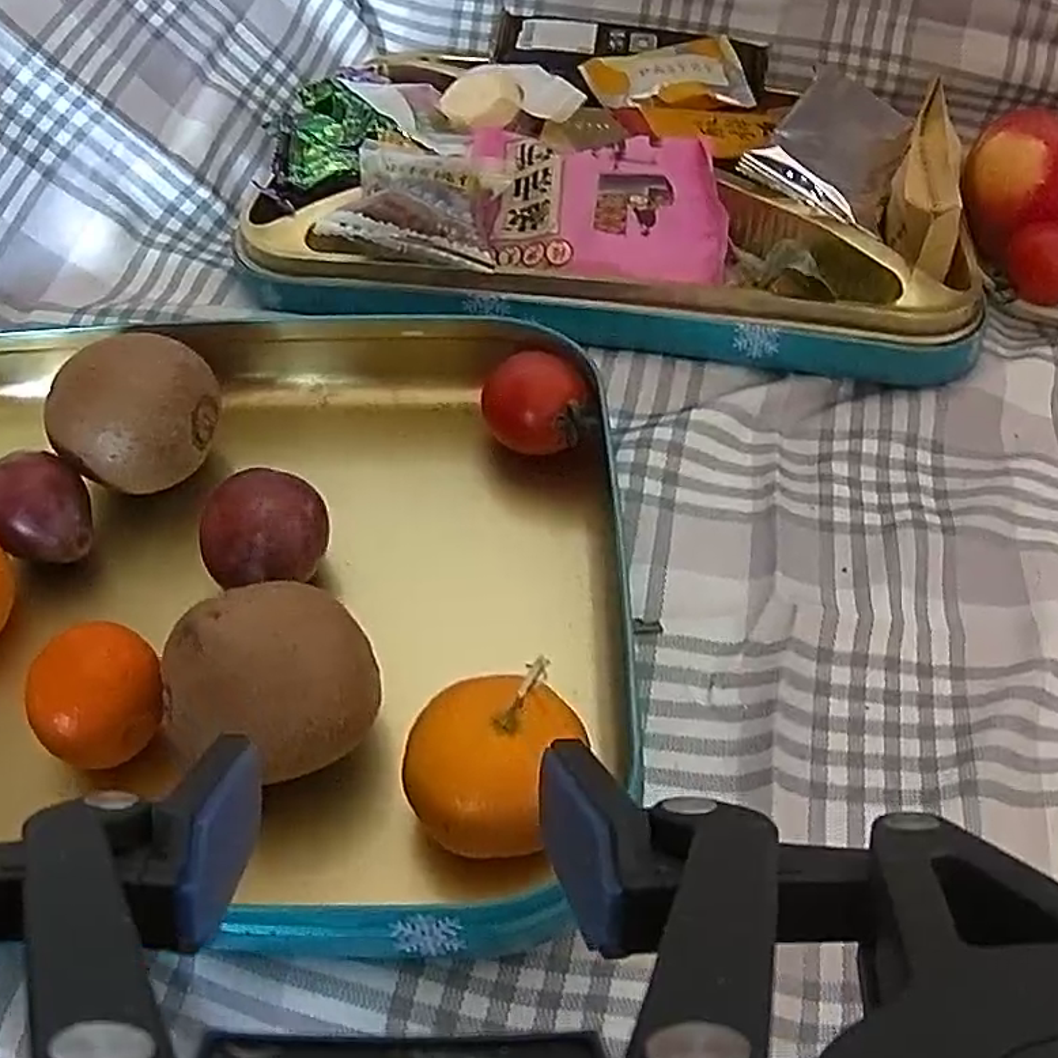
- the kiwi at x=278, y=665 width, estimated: 5 cm
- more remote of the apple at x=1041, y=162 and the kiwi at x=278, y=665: The apple
